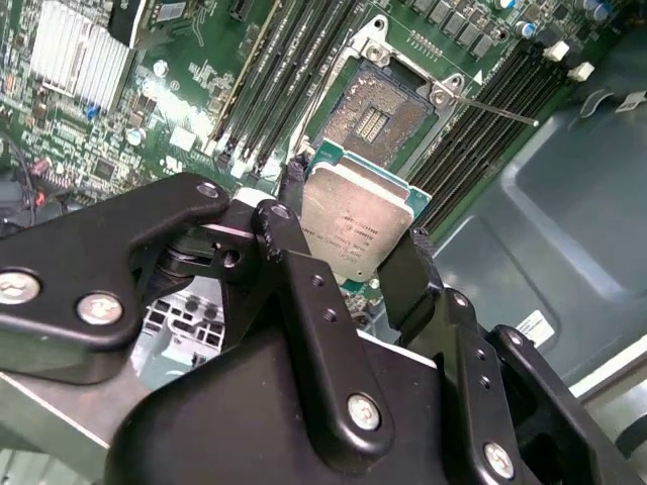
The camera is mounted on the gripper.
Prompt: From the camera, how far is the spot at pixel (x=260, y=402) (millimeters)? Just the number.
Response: 63

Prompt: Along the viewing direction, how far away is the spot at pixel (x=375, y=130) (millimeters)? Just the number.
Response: 244

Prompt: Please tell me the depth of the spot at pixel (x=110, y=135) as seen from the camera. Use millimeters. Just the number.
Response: 245

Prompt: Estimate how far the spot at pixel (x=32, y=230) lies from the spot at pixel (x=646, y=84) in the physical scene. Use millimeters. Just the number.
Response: 257

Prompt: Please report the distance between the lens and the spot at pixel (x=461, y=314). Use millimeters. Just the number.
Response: 115

